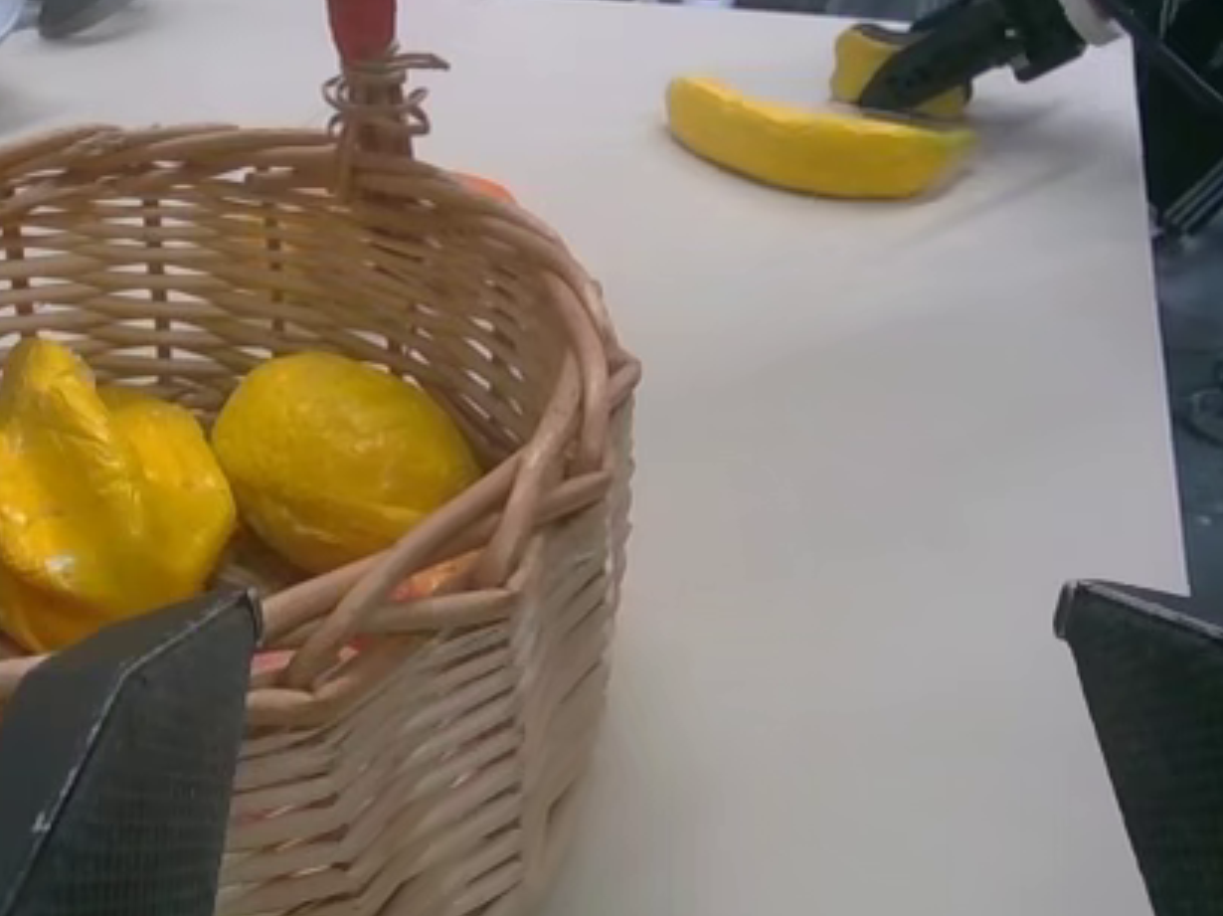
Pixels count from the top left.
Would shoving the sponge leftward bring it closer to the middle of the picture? yes
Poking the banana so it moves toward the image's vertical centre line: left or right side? right
